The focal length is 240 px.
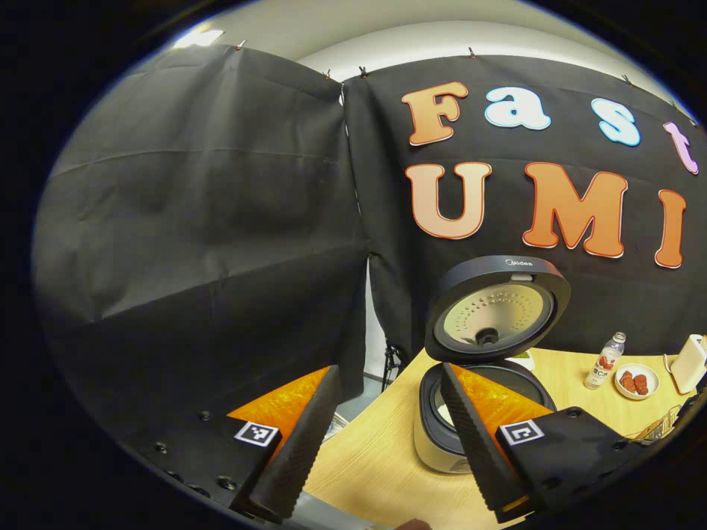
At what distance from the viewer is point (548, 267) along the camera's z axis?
241 millimetres

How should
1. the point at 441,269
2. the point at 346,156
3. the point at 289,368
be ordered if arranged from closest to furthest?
the point at 289,368 → the point at 441,269 → the point at 346,156

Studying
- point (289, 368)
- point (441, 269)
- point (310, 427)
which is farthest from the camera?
point (441, 269)

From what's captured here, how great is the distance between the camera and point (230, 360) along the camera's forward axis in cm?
56.0

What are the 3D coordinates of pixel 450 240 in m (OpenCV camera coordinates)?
(0.362, -0.107, 0.839)

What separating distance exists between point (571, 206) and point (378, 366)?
1509mm

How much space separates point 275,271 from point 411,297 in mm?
734

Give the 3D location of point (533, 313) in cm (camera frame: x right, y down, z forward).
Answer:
(29.3, 9.2, 30.5)

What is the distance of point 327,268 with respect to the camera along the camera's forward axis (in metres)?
0.882

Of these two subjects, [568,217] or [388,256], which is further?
[388,256]

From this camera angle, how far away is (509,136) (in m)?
0.566

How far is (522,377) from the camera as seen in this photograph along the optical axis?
1.036 feet

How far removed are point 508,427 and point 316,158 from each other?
98.9 cm

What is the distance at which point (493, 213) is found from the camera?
26.99 inches

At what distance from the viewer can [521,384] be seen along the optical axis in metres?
0.308

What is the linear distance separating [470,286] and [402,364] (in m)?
1.281

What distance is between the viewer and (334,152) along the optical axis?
94.9 centimetres

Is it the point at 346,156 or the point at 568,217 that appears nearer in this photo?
the point at 568,217

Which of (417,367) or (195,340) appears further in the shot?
(417,367)

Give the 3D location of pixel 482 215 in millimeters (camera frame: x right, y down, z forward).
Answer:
(436, -196, 716)

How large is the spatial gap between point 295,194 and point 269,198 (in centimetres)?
11.1

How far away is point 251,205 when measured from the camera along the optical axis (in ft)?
2.056

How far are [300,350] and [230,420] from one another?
799mm
